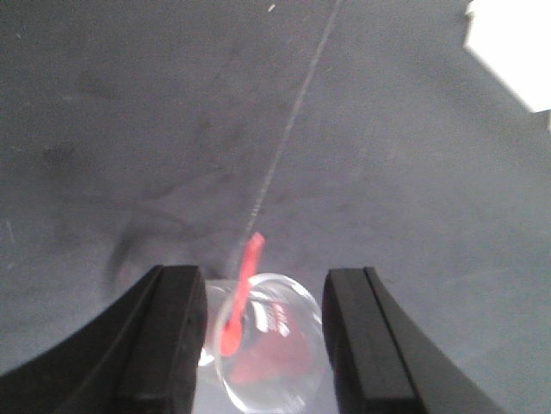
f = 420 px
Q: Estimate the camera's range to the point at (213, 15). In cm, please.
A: 29.6 centimetres
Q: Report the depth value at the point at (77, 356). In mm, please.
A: 73 millimetres
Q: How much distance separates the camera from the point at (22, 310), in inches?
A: 8.3 inches
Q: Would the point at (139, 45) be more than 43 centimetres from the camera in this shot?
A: no
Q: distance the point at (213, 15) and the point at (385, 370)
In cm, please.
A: 27.4 centimetres
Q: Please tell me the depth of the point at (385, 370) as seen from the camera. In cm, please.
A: 7.5 centimetres
